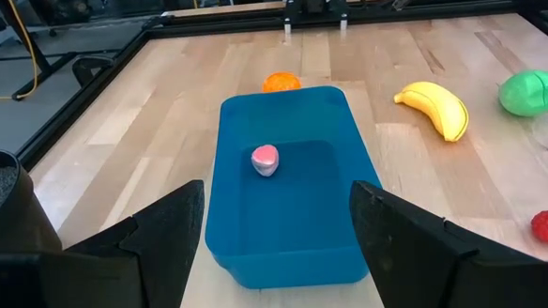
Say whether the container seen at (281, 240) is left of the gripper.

no

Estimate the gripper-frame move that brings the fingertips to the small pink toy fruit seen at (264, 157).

You'd move 0.2 cm right, 6.5 cm down and 19.0 cm forward.

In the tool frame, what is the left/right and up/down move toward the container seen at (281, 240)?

To center the container seen at (281, 240) on the tool axis, the gripper moves 1.5 cm right and 11.5 cm down.

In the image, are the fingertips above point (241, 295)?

Yes.

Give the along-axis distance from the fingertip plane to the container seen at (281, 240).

Looks like 12.3 cm.

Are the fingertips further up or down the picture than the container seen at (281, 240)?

The fingertips are further up in the picture.

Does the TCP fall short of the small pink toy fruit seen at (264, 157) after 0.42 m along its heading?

no

